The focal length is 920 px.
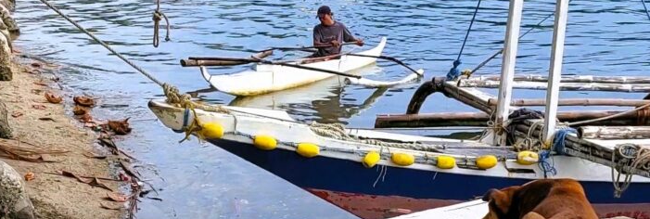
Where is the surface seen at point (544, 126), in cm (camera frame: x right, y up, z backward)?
(194, -15, -809)

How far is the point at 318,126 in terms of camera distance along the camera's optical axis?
8.19 metres

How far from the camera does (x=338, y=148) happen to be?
26.0ft

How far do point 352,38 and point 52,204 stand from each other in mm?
9190

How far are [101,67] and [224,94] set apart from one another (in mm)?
3438

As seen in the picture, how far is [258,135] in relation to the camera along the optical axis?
307 inches

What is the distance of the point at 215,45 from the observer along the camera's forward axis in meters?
20.9

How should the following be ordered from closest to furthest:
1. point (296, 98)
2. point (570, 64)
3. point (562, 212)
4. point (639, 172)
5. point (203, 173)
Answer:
point (562, 212)
point (639, 172)
point (203, 173)
point (296, 98)
point (570, 64)

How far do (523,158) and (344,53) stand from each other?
8.54m

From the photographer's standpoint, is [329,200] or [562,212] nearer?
[562,212]

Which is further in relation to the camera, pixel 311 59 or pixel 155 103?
pixel 311 59

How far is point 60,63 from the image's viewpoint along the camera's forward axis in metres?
17.7

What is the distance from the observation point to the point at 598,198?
831 cm

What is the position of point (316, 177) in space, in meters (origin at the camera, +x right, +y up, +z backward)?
(-0.07, -0.60, -8.10)

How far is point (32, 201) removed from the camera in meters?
7.47

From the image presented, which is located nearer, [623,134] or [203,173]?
[623,134]

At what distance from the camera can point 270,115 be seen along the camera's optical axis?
8221mm

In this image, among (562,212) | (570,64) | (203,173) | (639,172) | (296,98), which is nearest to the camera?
(562,212)

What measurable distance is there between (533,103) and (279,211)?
10.5 ft

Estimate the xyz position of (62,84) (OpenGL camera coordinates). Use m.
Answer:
(-4.38, 0.41, -15.31)

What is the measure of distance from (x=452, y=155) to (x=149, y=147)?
4491 mm

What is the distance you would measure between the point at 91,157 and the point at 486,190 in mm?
4321

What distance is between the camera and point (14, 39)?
20379mm
